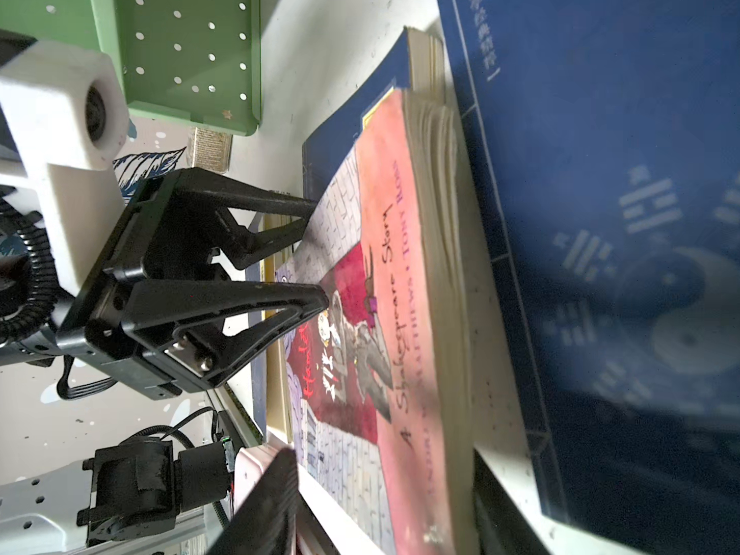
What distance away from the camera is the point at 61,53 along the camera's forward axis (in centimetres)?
11.2

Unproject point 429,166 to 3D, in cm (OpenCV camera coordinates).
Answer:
(1.7, -3.0, 9.7)

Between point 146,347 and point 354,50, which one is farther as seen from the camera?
point 354,50

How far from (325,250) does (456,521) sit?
0.397 ft

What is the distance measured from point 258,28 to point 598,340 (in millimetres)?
412

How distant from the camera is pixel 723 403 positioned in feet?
0.212

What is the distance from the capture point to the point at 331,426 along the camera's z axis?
0.163 meters

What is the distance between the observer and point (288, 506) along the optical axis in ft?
0.279

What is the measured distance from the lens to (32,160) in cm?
11.5

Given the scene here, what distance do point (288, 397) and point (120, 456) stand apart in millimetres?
266

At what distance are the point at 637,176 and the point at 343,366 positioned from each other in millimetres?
117

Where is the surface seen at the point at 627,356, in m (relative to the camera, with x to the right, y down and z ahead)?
(0.059, 0.017, 0.078)

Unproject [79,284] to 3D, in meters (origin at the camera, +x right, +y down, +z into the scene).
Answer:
(-0.127, 0.003, 0.153)

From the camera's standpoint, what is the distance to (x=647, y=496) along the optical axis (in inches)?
3.03

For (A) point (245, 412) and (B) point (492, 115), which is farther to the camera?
(A) point (245, 412)

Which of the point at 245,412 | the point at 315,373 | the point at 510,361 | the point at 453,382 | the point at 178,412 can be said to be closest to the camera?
the point at 453,382

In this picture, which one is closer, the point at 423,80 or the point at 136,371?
the point at 423,80

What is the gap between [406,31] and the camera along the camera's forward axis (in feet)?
0.419

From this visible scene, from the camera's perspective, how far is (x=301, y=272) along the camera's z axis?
0.690 ft

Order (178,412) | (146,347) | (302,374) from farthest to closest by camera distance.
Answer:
(178,412) > (302,374) > (146,347)

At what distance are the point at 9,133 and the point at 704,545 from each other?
20.7cm

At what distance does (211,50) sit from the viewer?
0.340 metres

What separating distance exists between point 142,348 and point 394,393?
11.7 cm
